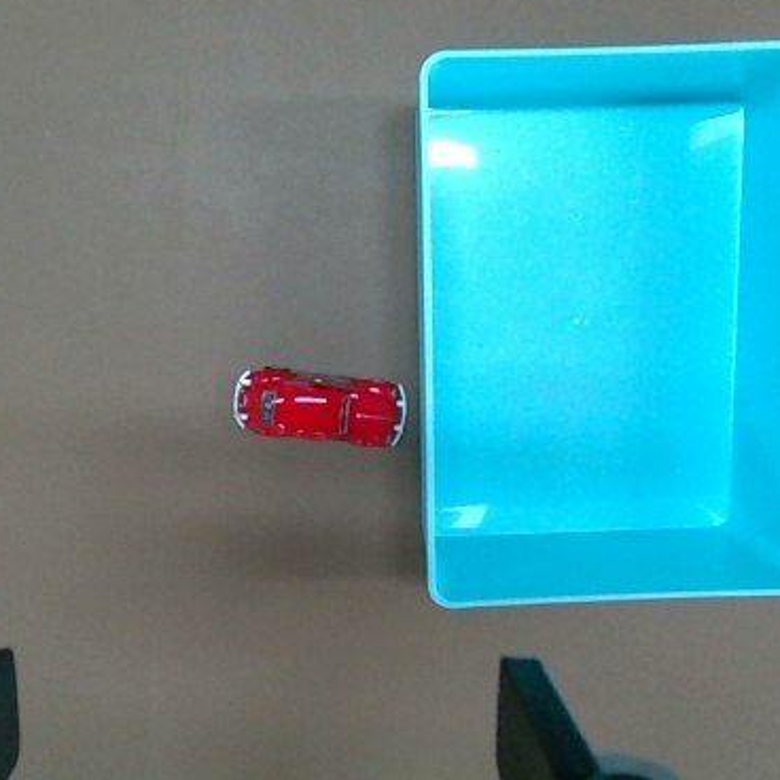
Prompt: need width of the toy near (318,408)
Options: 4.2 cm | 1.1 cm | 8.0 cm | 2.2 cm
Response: 4.2 cm

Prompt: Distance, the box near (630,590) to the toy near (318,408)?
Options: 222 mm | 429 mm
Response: 222 mm

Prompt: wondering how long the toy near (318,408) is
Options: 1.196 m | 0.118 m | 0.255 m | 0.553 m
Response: 0.118 m

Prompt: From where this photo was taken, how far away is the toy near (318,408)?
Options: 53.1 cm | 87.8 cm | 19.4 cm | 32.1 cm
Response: 53.1 cm

